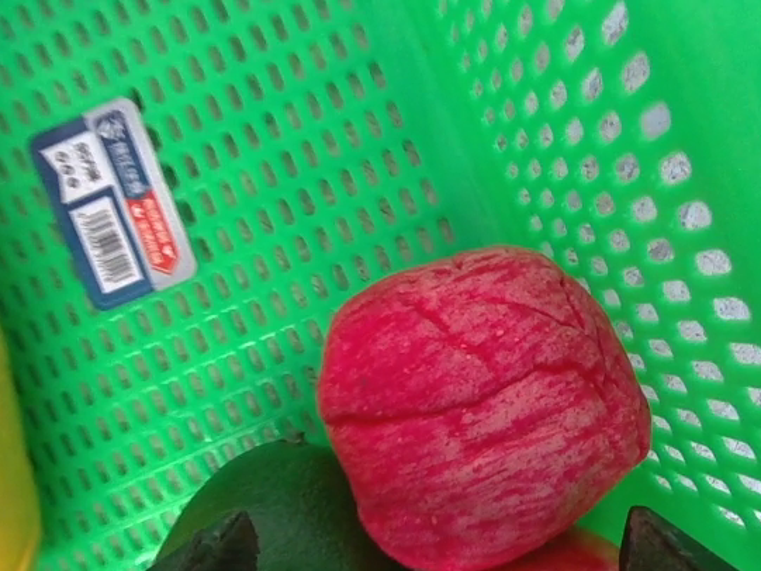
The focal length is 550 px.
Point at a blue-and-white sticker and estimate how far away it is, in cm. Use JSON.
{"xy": [99, 168], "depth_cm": 15.9}
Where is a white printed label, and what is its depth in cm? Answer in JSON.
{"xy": [99, 224], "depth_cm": 16.1}
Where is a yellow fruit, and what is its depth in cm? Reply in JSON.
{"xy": [4, 495], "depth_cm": 14.6}
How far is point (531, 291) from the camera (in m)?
0.100
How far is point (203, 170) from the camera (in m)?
0.159
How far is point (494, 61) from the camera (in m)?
0.119
